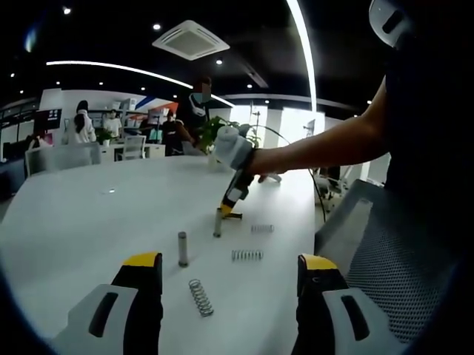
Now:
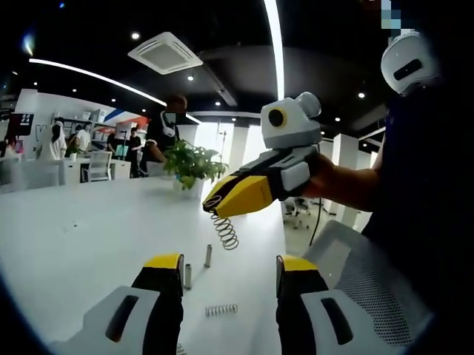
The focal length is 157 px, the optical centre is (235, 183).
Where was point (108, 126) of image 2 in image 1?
[140, 113]
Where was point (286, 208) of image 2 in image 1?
[320, 191]
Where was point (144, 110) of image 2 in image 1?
[175, 96]
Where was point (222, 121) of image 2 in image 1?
[255, 104]
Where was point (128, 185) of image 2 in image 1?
[161, 161]
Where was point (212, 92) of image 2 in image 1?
[243, 75]
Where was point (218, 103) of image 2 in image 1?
[249, 86]
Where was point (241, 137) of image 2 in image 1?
[276, 119]
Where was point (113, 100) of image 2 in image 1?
[143, 88]
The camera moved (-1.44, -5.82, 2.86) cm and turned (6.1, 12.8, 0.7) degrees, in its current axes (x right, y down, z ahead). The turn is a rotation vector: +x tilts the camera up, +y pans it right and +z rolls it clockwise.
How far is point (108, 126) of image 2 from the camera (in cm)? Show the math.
Match in image 1: (140, 113)
Lens distortion: too large to triangulate
Estimated depth ≈ 366.3 cm
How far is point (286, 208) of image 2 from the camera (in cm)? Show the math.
Match in image 1: (320, 191)
Lens distortion: too large to triangulate
Estimated depth ≈ 327.7 cm
